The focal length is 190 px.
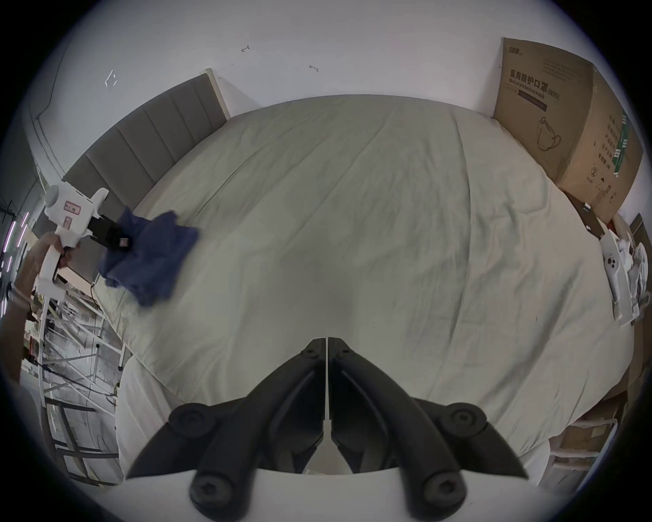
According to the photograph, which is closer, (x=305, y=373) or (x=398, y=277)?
(x=305, y=373)

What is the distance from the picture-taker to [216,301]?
0.736ft

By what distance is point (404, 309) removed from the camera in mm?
187

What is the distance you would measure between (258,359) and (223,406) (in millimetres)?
143

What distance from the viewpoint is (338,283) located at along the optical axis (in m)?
0.214

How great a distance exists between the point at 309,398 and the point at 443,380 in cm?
15.1

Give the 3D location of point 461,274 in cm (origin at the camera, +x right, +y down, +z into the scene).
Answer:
(16.3, 1.5, 19.5)

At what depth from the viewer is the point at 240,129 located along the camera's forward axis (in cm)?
62.0

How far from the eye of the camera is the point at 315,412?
0.254 feet

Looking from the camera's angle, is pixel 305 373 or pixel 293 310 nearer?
pixel 305 373

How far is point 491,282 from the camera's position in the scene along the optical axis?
181 mm

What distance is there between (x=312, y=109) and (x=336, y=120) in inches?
8.34

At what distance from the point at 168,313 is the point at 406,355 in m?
0.324

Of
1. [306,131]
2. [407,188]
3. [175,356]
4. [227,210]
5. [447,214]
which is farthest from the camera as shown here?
[306,131]

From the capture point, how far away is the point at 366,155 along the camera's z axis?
34.4 cm

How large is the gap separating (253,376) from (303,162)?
378mm

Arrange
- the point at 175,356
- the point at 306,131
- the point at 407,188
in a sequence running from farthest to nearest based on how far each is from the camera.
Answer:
the point at 306,131
the point at 407,188
the point at 175,356

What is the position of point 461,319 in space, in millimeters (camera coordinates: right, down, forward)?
(146, 63, 169)

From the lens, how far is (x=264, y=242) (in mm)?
262

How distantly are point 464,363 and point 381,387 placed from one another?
0.157 meters

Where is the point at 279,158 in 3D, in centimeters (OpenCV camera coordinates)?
(-10.5, -23.4, 39.1)

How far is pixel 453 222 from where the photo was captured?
23.4 cm

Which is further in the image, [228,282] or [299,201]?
[299,201]
